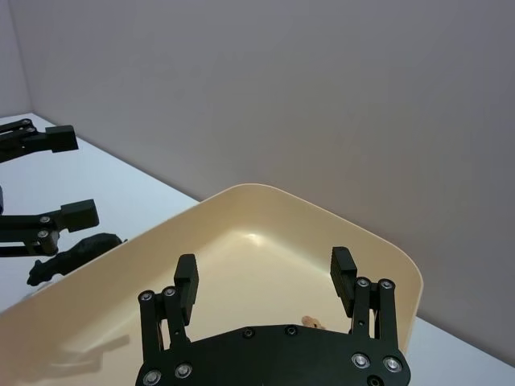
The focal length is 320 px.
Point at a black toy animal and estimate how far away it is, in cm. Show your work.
Location: (77, 253)
Endpoints: (27, 278), (118, 236)
Span in pixels = sqrt((118 - 27)^2 + (278 - 236)^2) = 100 px
Real span: about 10.2 cm
Depth = focal length * real span / span in pixels = 320 * 10.2 / 100 = 32.6 cm
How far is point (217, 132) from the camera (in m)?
0.445
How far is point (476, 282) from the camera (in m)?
0.320
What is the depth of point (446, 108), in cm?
27.1
